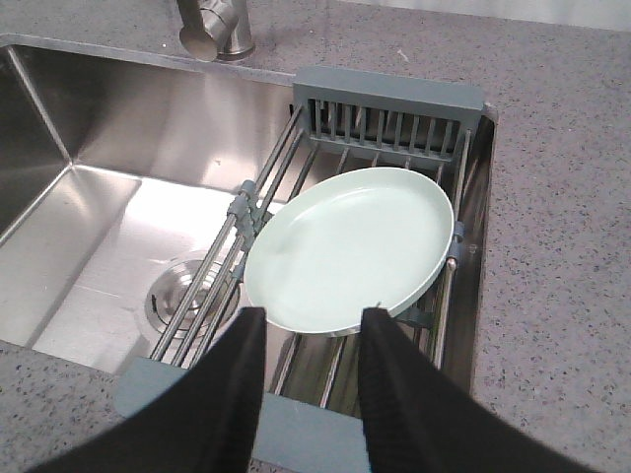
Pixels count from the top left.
> The plate located at [348, 248] is how far from the camera?
A: 408 mm
B: 643 mm
A: 408 mm
> Compared with the surface at [29, 273], is the rack located at [384, 110] closer to the camera?
A: Yes
B: No
A: Yes
> How far does the surface at [356, 378] lie from the point of view of this shot?
A: 366 mm
B: 2340 mm
C: 679 mm
D: 1261 mm
A: 366 mm
> At what distance from the camera does the surface at [315, 249] appear?
A: 55 mm
B: 421 mm
C: 109 mm
D: 214 mm
B: 421 mm
> Which one is closer to the lens, the surface at [90, 27] or the surface at [93, 455], in this image?
A: the surface at [93, 455]
B: the surface at [90, 27]
A: the surface at [93, 455]
